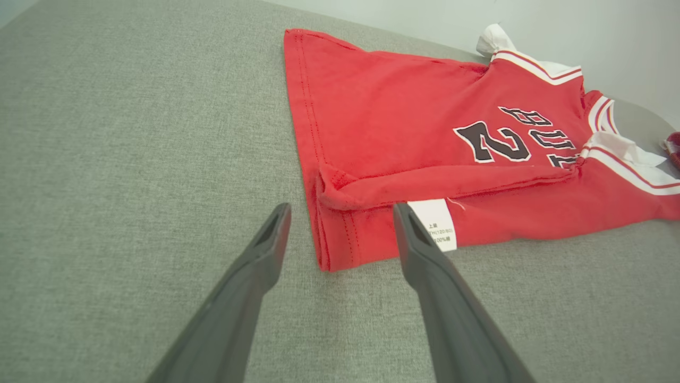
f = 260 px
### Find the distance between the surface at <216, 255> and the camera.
approximately 13.6 cm

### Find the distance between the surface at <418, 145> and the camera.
approximately 19.7 cm

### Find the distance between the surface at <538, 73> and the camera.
approximately 31.0 cm

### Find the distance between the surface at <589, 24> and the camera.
approximately 47.6 cm

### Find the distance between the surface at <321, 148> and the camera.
approximately 17.7 cm

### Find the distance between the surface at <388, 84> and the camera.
approximately 22.7 cm

